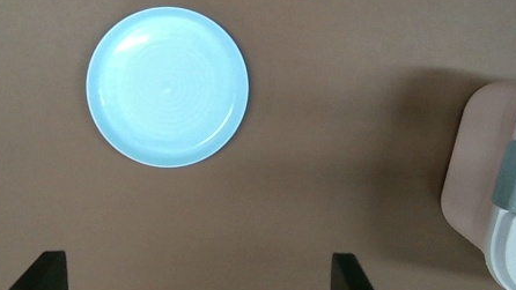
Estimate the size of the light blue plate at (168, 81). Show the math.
Physical size: about 18.5 cm
Edge pixels: (87, 87), (248, 87)
Apparent size = 248 - 87 = 161 px
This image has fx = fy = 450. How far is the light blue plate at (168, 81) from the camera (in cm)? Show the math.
Distance from the camera = focal length * physical size / apparent size = 450 * 18.5 / 161 = 51.7 cm
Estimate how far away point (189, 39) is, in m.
0.525
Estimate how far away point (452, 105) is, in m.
0.564
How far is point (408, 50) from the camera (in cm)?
55.2
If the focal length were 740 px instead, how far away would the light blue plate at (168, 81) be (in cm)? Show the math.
Distance from the camera = focal length * physical size / apparent size = 740 * 18.5 / 161 = 85.0 cm
